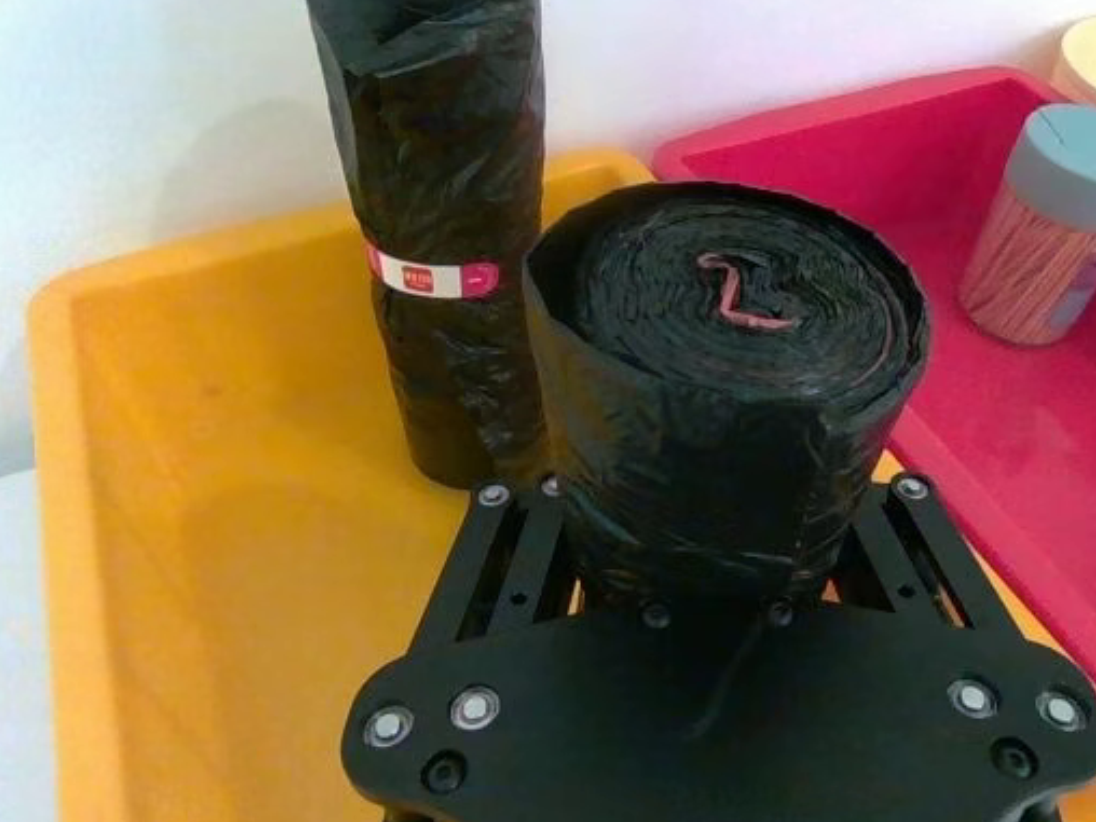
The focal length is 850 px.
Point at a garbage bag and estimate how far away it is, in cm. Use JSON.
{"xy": [715, 361], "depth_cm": 10.3}
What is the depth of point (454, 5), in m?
0.175
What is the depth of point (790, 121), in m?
0.332
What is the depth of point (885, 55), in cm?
34.6
